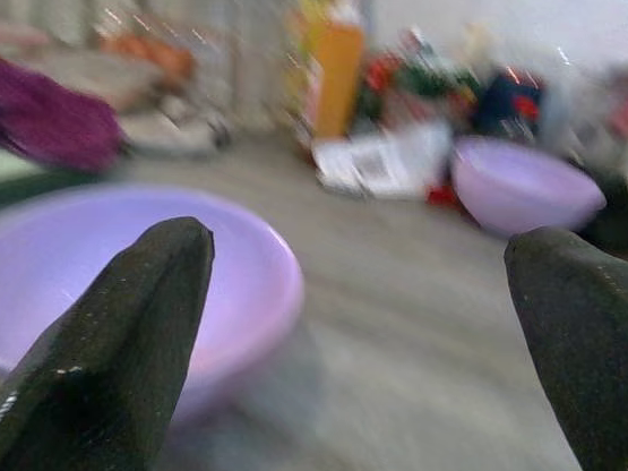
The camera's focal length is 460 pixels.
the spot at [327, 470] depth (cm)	20.2
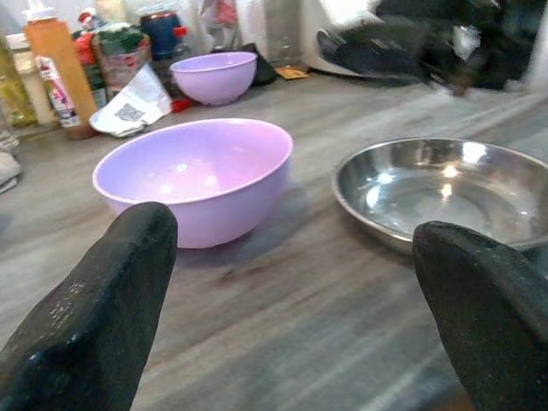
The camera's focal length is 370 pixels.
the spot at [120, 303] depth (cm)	6.4
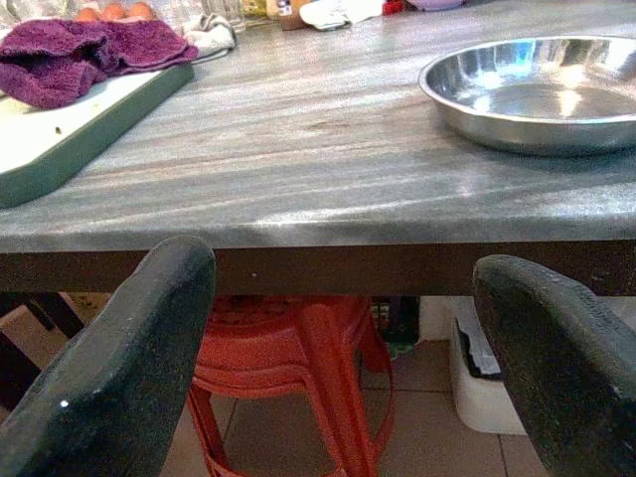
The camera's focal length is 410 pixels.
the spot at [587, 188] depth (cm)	19.3
